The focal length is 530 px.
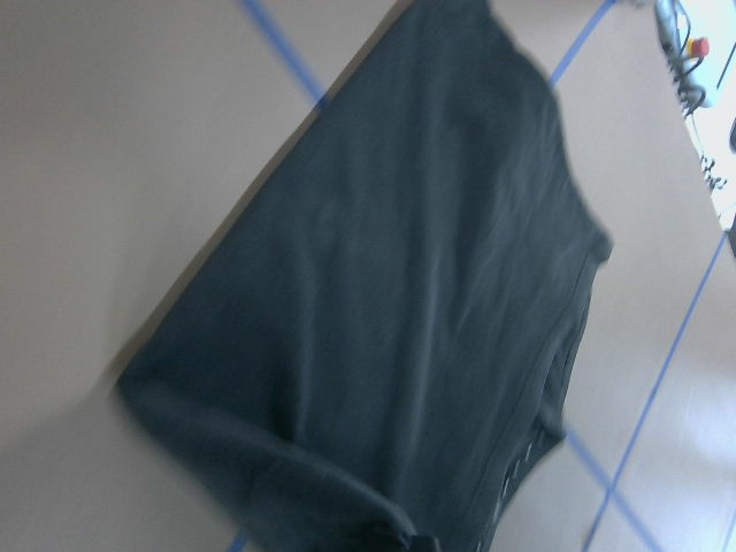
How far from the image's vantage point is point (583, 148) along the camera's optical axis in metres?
0.526

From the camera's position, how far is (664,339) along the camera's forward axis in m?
0.650

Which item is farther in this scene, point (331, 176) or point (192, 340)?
point (331, 176)

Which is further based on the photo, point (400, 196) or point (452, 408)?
point (452, 408)

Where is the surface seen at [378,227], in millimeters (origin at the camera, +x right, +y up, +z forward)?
(7, 37, 379)

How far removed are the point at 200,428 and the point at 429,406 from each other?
0.185m

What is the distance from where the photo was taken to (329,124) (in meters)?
0.348

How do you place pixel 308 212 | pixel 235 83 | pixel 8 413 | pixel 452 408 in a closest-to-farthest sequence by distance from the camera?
1. pixel 8 413
2. pixel 235 83
3. pixel 308 212
4. pixel 452 408

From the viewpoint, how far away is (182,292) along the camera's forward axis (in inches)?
11.81

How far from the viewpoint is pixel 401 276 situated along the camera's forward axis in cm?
39.6

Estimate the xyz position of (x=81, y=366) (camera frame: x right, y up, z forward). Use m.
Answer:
(-0.147, -0.045, 0.273)

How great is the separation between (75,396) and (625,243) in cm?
53.7

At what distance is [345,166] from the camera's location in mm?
357

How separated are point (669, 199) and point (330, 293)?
1.599ft

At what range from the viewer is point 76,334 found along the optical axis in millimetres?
272

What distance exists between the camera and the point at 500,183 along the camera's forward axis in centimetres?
45.7

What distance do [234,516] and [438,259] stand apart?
0.229m

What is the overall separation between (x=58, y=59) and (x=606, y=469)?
614mm

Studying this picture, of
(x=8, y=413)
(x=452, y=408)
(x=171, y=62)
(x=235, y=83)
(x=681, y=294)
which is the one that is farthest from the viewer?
(x=681, y=294)

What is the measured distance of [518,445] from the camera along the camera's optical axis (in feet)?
1.596

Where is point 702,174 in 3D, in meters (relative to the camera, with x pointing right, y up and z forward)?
(0.430, 0.135, 0.687)

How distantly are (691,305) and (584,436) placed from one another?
26.9 cm
